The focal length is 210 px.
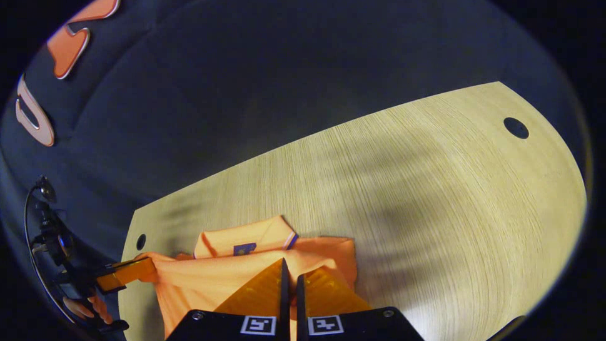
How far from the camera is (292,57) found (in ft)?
0.69

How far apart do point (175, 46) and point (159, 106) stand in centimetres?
11.1

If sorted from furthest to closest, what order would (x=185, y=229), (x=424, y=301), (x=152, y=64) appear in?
1. (x=185, y=229)
2. (x=152, y=64)
3. (x=424, y=301)

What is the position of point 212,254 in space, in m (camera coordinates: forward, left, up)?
(0.256, 0.136, -0.145)

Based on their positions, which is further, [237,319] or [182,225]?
[182,225]

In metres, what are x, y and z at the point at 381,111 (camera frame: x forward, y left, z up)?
(0.313, -0.136, 0.116)

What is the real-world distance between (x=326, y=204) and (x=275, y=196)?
82 millimetres

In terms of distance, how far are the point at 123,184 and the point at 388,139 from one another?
60.3 centimetres

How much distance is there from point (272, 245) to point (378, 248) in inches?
5.03

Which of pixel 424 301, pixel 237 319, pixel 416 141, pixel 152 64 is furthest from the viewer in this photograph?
pixel 416 141

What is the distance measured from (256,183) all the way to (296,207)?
0.10 metres

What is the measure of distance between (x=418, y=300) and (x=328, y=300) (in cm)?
11.7

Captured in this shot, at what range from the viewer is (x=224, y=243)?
0.877 ft

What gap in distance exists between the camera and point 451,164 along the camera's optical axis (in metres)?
0.20

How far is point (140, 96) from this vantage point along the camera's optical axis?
0.20 m

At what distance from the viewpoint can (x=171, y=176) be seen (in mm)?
373

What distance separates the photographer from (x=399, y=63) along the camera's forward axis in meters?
0.23

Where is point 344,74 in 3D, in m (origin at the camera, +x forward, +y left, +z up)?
(0.243, -0.059, 0.149)

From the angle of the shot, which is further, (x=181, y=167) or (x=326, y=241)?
(x=181, y=167)

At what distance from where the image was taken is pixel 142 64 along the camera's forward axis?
0.519 feet

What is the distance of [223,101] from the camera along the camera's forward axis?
25.1 centimetres

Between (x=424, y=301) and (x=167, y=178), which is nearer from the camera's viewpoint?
(x=424, y=301)

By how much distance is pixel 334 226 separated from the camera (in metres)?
0.22
